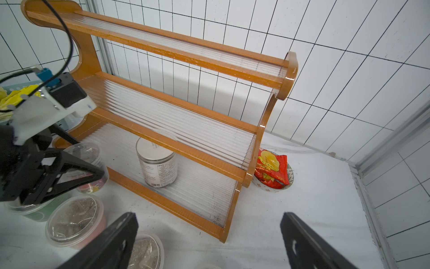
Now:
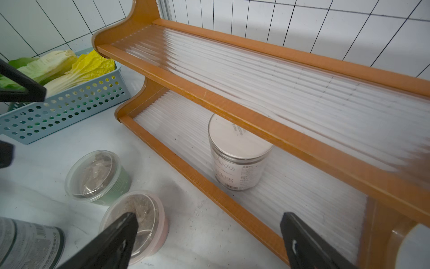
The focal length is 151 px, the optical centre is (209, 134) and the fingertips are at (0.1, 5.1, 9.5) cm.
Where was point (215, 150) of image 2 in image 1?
[141, 158]
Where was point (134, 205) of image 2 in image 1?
[78, 205]
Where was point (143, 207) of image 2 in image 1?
[85, 205]
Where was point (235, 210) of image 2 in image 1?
[157, 199]
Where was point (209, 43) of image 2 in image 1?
[139, 93]
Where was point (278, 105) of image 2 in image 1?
[180, 133]
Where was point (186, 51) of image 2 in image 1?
[121, 98]
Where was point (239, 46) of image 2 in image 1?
[158, 97]
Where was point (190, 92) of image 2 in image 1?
[122, 124]
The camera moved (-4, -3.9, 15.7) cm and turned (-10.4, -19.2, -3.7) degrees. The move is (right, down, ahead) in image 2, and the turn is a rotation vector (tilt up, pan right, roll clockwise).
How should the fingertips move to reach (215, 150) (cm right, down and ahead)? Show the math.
Match in image 1: (141, 158)
Lens distortion: small, but non-square pixels can throw off triangulation
Depth by eye ≈ 19.2 cm
Right of the camera = (x - centre x) · depth / focal length = (215 - 209) · 19.2 / 151 = 0.8 cm
Down from the camera = (y - centre y) · depth / focal length = (150 - 134) · 19.2 / 151 = 2.0 cm
Offset = (right, down, depth) - fingertips = (0.8, 2.0, 19.2) - (0.1, 5.1, 9.5) = (0.7, -3.1, 9.7) cm
Between the fingers? no
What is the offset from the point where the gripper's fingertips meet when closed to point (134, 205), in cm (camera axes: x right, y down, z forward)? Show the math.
Match in image 1: (78, 205)
Lens distortion: small
Corrected for the turn = (78, 205) rotated by (10.4, 19.2, 3.7) degrees = (151, 159)
Disparity in y = 159 - 205 = -46 px
Pixels from centre = 159 - 134 = 25 px
Depth = (focal length · move down - pixels from centre · move ahead) / disparity = (151 · (-3.9) - 25 · 15.7) / (-46) = (-588.9 - 392.5) / (-46) = -981.4 / (-46) = 21.3 cm
Right of the camera ≈ -10.5 cm
Down from the camera ≈ 9.4 cm
Offset = (right, down, depth) - fingertips = (-10.5, 9.4, 21.3) - (0.1, 5.1, 9.5) = (-10.6, 4.3, 11.8) cm
Between the fingers? no
